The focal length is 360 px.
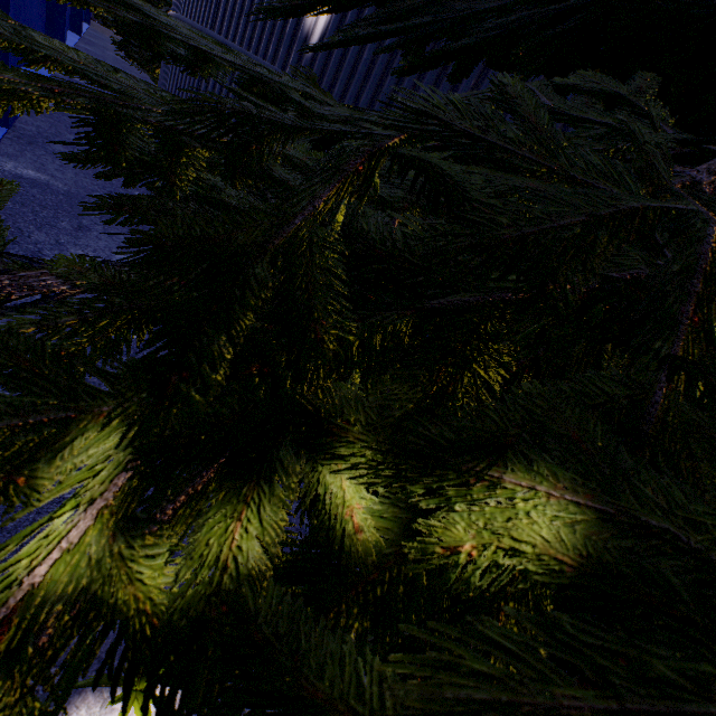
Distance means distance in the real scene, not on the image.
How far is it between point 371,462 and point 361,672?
0.36m

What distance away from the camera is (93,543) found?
2.35 feet

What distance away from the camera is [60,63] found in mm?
1209

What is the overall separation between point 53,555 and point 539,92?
3094 mm

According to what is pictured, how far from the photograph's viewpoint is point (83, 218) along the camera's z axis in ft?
16.7

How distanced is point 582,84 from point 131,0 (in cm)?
253

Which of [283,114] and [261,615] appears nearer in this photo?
[261,615]

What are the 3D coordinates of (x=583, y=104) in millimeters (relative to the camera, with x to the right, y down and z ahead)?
(1338, -1504, 2125)

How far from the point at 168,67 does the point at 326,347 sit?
8.09 metres

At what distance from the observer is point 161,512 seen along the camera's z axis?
78cm

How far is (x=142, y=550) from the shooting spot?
75 cm

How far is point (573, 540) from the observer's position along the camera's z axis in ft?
2.04

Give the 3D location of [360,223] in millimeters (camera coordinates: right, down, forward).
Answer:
(8, -387, 1027)

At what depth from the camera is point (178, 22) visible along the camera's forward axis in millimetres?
1571

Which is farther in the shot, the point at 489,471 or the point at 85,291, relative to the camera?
the point at 85,291

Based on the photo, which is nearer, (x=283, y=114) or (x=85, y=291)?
(x=85, y=291)

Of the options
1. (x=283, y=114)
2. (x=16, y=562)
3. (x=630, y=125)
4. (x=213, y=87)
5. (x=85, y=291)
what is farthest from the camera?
(x=213, y=87)

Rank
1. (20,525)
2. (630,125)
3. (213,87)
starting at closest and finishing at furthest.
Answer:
(630,125)
(20,525)
(213,87)

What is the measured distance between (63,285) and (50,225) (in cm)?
506

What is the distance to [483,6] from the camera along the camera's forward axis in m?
1.36

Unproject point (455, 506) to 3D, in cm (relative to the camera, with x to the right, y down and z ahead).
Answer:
(19, 29, 70)

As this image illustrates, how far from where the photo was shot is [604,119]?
6.60 ft

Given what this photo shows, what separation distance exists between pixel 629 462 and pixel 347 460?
0.57m
